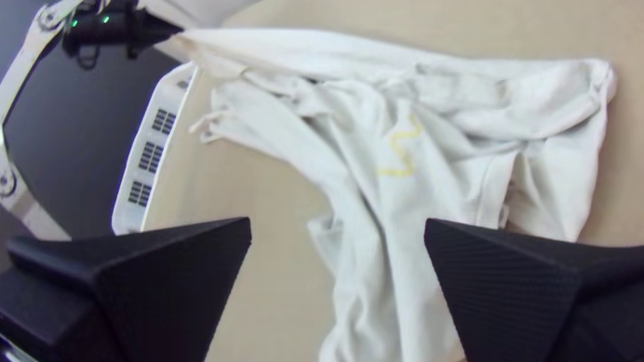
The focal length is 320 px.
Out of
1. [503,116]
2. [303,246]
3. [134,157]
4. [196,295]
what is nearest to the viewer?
[196,295]

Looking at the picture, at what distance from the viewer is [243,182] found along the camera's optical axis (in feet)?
1.478

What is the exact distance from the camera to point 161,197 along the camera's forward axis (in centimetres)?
66.6

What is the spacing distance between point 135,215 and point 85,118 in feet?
2.347

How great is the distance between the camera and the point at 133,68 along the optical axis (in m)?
1.403

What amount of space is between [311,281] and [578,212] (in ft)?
0.828

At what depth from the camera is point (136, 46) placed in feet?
1.425

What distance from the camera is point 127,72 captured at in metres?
1.379

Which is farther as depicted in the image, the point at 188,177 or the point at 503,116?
the point at 188,177

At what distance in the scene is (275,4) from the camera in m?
0.583

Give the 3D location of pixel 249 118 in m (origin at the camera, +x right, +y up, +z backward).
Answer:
(-0.103, 0.087, -0.441)

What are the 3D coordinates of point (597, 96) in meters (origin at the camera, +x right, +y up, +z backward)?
(0.198, 0.054, -0.160)

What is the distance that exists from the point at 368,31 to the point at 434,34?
9.9 centimetres

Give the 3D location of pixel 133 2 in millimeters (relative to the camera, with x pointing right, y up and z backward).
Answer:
(-307, 271, -383)

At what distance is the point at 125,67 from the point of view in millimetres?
1367

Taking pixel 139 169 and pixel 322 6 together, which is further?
pixel 139 169

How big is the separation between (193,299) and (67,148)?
166.6 cm

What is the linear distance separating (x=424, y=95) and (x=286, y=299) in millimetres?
256

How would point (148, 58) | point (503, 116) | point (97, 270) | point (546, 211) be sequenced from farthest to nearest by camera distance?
point (148, 58), point (503, 116), point (546, 211), point (97, 270)

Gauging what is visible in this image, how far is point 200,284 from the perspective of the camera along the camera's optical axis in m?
0.079

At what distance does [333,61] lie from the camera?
353 mm

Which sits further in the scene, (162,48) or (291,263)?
(162,48)

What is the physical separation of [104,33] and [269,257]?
426mm
